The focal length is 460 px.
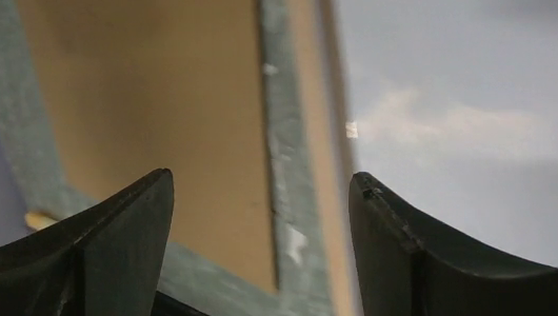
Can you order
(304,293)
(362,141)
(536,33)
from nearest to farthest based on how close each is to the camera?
(536,33)
(362,141)
(304,293)

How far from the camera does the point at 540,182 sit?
21.2 centimetres

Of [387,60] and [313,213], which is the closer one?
[387,60]

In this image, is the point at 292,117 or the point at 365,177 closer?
the point at 365,177

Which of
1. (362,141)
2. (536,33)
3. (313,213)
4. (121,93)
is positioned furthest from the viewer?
(121,93)

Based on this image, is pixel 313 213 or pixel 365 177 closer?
pixel 365 177

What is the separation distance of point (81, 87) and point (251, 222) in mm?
218

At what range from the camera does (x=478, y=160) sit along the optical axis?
22.5 centimetres

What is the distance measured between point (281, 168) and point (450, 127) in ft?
0.398

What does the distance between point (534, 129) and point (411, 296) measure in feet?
0.510

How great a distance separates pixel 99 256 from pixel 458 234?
0.071 metres

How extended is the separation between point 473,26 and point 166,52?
21.6 cm

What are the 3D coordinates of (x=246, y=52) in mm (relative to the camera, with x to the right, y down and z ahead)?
(-20, -67, 283)

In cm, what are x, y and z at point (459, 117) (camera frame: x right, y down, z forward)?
(8.8, -2.0, 22.1)

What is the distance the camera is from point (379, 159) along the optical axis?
260mm

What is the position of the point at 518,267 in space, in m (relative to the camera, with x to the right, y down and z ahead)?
(0.037, 0.017, 0.071)

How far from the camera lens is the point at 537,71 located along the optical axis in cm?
19.1

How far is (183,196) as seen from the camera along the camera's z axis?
40.1 cm

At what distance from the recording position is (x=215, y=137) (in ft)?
1.112

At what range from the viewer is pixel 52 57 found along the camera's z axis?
1.456ft

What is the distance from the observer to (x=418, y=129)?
0.237m

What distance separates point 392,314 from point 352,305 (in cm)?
21.4

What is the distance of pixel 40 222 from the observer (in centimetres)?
62.8
